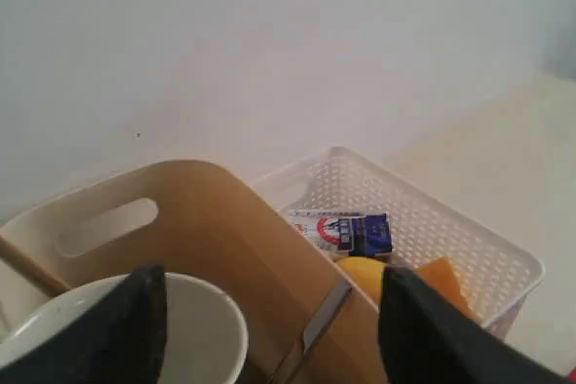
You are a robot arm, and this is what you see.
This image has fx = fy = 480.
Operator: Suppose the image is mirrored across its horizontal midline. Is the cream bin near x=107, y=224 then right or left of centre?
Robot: Left
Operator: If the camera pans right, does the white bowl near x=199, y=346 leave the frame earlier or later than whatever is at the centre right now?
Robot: Earlier
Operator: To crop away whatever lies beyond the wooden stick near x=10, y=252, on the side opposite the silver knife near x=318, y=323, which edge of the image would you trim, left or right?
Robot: Left
